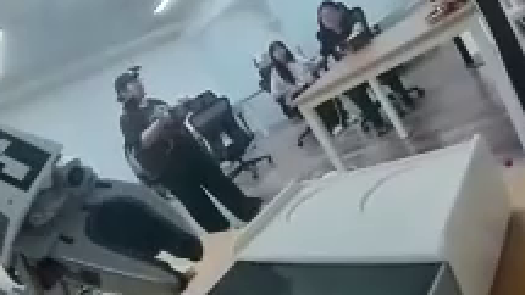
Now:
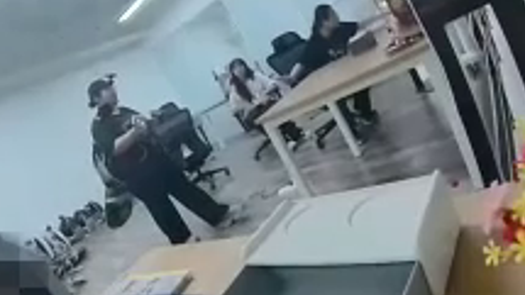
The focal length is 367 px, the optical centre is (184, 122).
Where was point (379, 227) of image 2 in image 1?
[399, 215]
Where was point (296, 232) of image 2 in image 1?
[300, 221]
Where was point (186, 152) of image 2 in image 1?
[226, 141]
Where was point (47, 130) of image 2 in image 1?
[88, 125]
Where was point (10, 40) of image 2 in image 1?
[46, 38]
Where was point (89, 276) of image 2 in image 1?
hidden
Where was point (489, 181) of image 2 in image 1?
out of view
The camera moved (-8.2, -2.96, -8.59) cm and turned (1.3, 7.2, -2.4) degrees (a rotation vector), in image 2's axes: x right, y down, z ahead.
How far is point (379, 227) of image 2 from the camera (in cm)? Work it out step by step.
Same point in image 1: (399, 215)
Lens distortion: too large to triangulate
Depth: about 37.8 cm
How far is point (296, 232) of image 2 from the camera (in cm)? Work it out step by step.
Same point in image 1: (300, 221)
Lens distortion: too large to triangulate
Depth: about 47.8 cm
